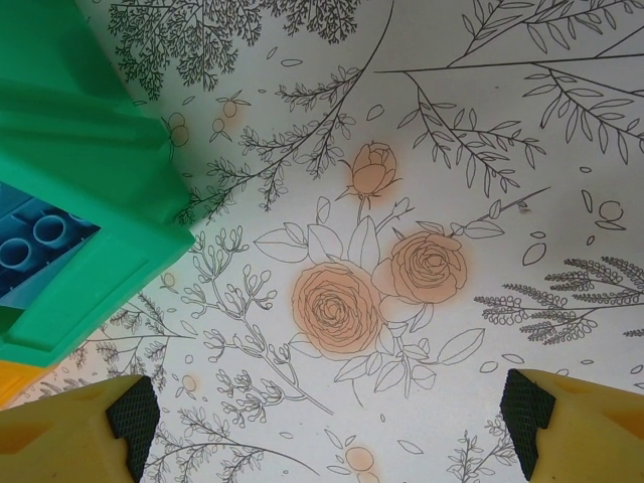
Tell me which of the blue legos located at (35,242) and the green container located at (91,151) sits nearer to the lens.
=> The green container
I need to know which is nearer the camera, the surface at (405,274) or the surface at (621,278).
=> The surface at (621,278)
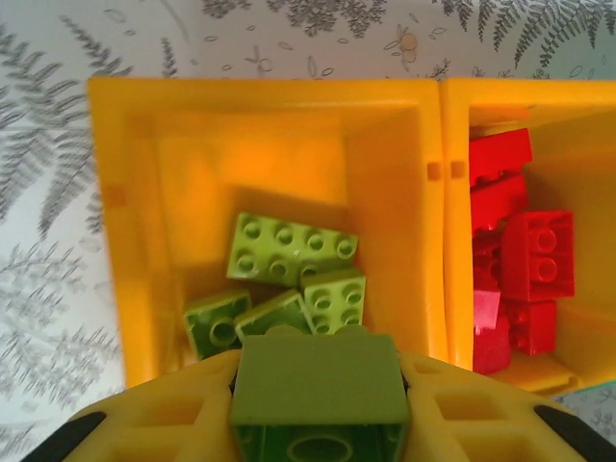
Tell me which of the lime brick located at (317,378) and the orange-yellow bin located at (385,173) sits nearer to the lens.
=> The lime brick
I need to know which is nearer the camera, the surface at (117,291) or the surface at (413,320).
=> The surface at (117,291)
